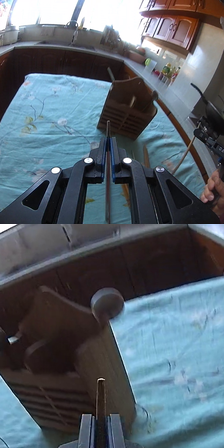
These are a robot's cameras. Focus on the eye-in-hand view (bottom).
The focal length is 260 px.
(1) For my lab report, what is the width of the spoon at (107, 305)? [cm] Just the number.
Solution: 3.7
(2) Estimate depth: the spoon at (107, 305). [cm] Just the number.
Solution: 27.0
